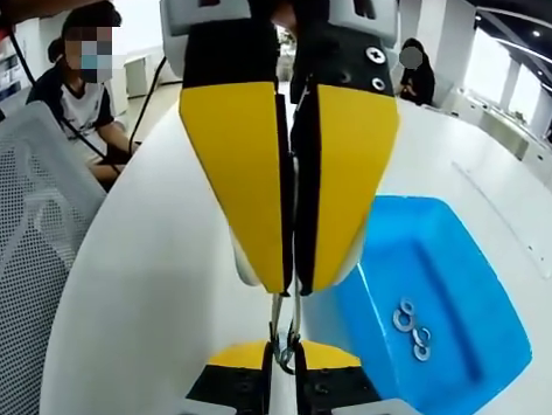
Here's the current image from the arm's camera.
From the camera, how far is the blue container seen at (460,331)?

About 5.5 inches from the camera.

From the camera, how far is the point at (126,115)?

About 104.7 inches from the camera.

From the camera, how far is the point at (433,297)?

About 6.6 inches from the camera.

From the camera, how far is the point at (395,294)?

About 6.7 inches from the camera.

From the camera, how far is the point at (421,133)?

About 19.6 inches from the camera.

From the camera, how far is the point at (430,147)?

About 17.1 inches from the camera.

